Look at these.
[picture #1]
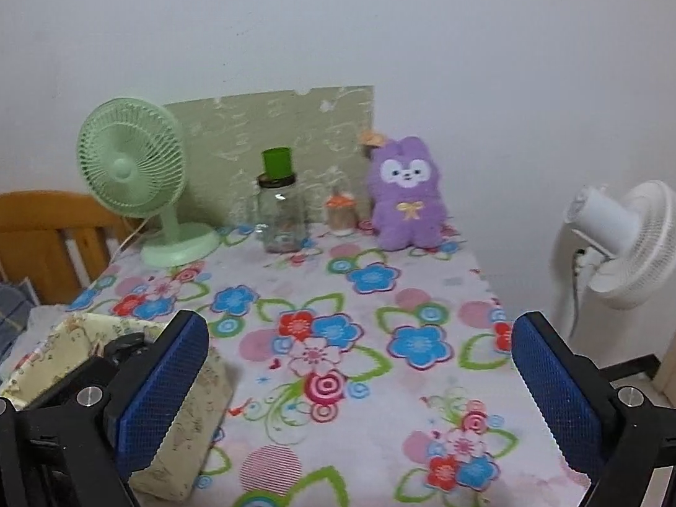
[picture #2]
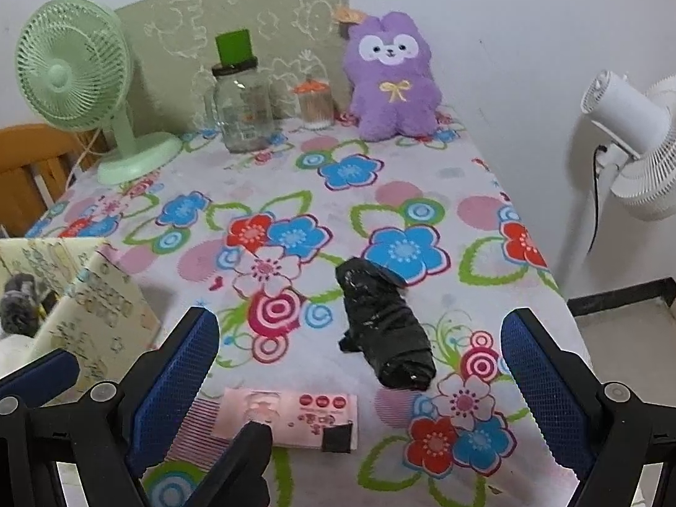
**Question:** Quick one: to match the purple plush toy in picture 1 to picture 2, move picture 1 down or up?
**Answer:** Up.

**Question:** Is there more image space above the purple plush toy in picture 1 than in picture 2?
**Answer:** Yes.

